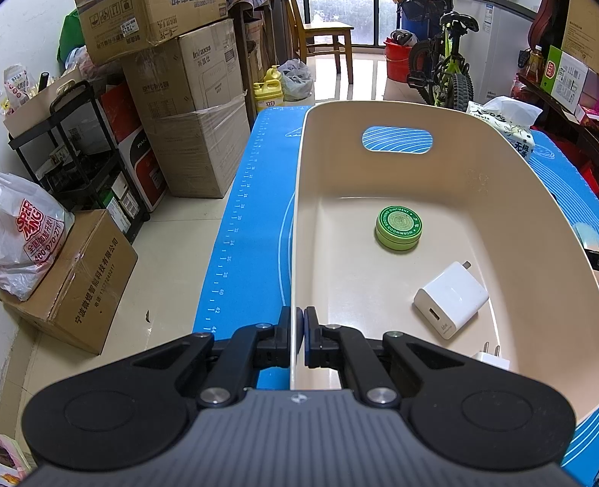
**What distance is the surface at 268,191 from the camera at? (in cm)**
34.6 centimeters.

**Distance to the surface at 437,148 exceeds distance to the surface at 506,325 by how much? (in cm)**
8.3 centimeters.

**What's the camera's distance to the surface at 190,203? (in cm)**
105.3 centimeters.

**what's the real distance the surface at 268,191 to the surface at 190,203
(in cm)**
81.3 centimeters.

